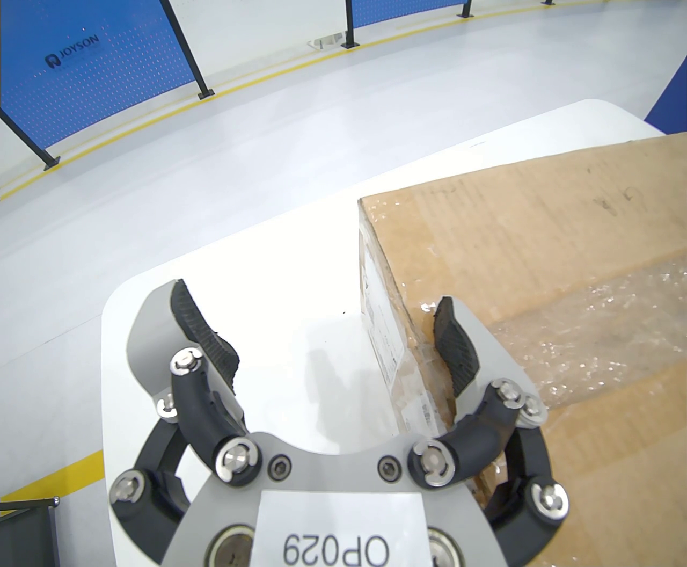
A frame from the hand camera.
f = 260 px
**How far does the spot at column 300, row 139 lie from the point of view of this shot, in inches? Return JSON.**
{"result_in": 63.4}

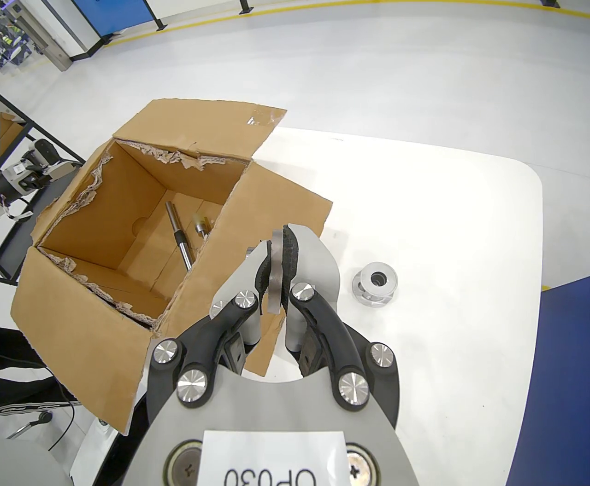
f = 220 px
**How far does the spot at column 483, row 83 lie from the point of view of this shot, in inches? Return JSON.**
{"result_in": 47.0}

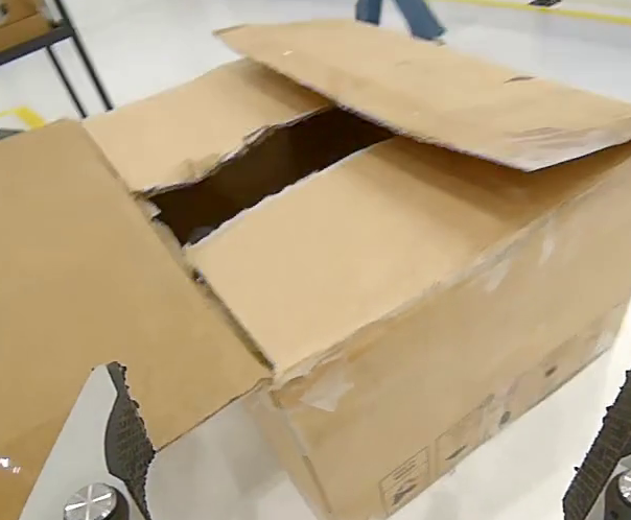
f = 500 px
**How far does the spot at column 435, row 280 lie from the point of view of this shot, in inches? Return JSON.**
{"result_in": 7.6}

